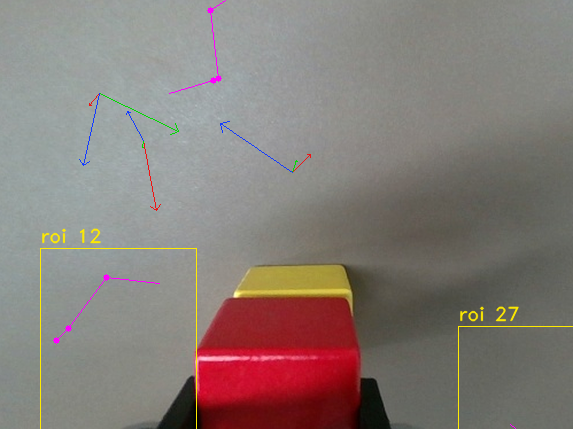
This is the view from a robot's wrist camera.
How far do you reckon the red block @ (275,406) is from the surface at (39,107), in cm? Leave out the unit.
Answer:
18.9
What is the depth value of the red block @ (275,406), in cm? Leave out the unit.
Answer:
13.2
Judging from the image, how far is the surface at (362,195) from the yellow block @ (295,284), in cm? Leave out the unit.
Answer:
5.9
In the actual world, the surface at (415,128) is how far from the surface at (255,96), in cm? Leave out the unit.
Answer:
7.9
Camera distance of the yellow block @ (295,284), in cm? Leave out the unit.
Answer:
19.5
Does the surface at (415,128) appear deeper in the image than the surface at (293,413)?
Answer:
yep
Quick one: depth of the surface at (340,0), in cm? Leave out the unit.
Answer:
21.1
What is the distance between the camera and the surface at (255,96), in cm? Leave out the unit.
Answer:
21.9
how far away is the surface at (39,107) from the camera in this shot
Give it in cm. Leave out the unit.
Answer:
22.8
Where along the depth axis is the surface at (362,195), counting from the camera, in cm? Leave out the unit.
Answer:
22.2
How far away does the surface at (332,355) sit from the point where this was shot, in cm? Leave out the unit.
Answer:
13.0
